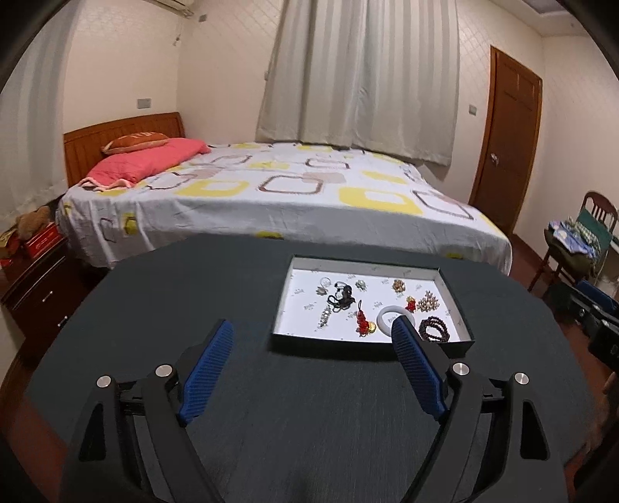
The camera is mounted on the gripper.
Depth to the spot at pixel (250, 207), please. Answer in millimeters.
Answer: ~657 mm
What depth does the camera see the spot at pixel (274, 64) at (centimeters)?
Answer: ~141.5 cm
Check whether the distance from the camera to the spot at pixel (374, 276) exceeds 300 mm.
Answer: yes
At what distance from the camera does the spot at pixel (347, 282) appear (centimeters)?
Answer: ~47.2 cm
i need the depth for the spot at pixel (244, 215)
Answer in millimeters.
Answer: ~661 mm
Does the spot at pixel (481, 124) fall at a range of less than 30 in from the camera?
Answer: no
